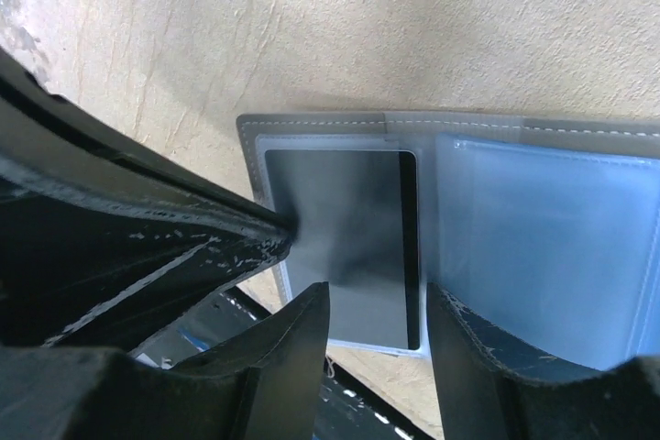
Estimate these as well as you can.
fingertip-to-card holder @ <583, 233> lateral offset (mm; count right as positive): +60
